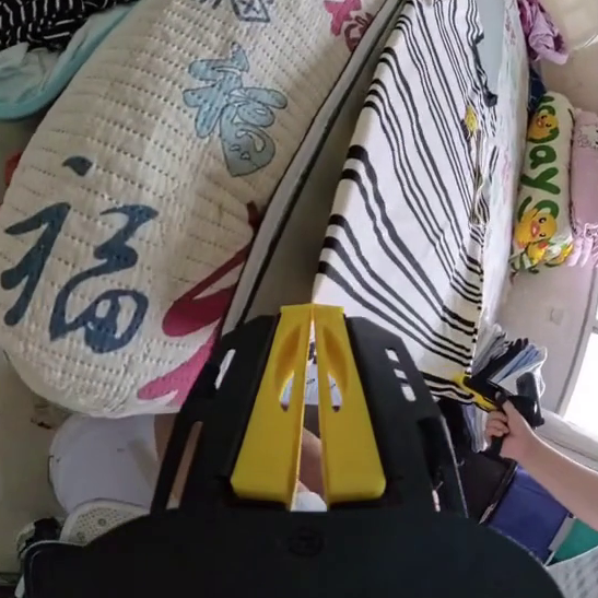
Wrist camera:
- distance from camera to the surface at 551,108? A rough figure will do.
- 992 mm
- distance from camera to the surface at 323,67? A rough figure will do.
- 201 mm
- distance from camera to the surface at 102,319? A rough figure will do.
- 138 mm
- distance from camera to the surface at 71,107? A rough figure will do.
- 122 mm
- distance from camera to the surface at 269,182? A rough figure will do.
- 196 mm
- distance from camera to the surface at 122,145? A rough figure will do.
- 129 mm
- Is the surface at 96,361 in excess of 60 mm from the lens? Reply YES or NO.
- YES
